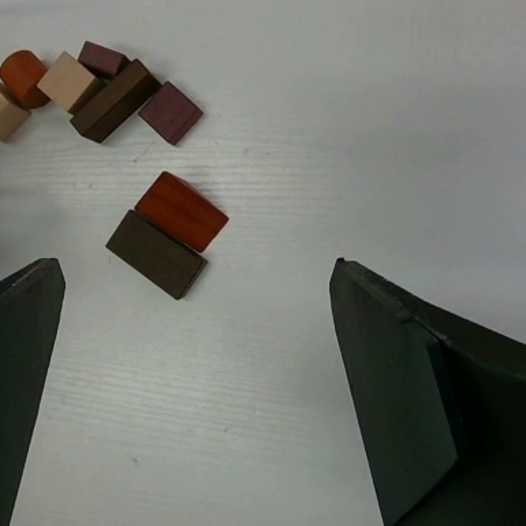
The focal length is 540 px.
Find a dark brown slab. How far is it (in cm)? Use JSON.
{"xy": [160, 258], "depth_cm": 33.7}
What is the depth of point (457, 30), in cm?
32.2
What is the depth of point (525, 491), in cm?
6.3
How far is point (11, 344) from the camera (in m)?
0.109
